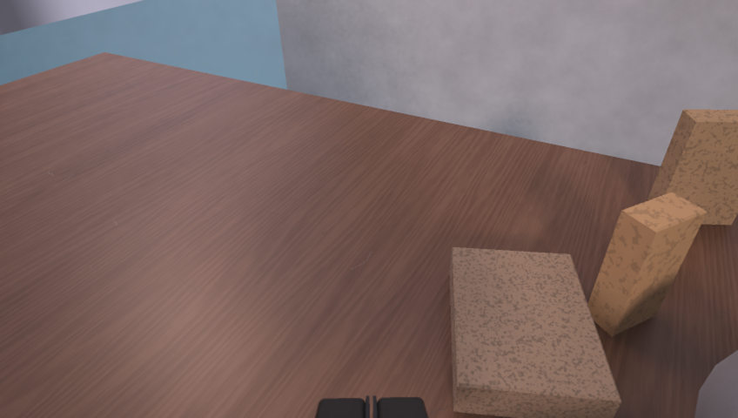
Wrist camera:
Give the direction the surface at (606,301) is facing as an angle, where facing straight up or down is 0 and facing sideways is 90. around 90°
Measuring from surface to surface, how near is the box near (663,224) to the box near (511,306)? around 0.2 in
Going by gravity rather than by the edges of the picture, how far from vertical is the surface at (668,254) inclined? around 0°
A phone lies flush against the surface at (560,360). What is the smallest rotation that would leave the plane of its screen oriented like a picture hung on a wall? around 90°
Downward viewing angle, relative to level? around 36°
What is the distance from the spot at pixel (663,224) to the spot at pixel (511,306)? around 2.4 in
